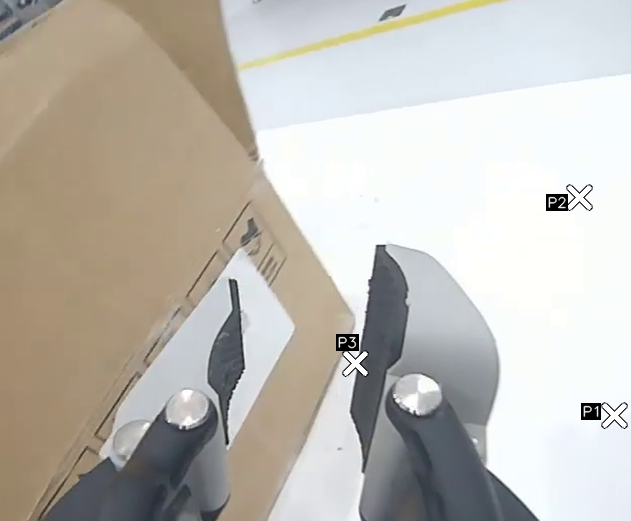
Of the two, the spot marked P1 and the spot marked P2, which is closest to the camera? The spot marked P1.
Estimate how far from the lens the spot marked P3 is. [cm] About 36.6 cm.
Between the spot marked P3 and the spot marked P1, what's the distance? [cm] About 17.2 cm.
